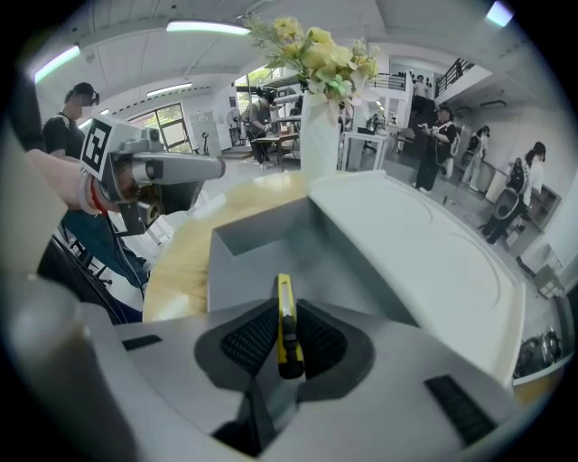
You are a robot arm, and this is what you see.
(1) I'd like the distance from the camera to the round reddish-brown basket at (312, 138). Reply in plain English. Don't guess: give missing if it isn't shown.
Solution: missing
(2) Locate an open grey box with one point. Don't guess: give missing if it isn't shown.
Solution: (262, 248)
